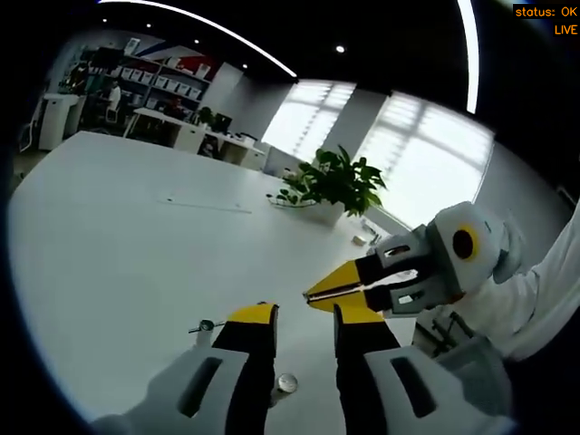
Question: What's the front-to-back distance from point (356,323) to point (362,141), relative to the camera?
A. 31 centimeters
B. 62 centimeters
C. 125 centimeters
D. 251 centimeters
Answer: D.

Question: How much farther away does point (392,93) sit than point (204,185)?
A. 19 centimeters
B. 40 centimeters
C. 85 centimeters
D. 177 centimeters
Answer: D.

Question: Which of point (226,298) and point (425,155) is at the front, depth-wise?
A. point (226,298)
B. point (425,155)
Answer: A.

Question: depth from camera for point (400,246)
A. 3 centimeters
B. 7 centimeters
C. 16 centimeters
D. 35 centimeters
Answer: C.

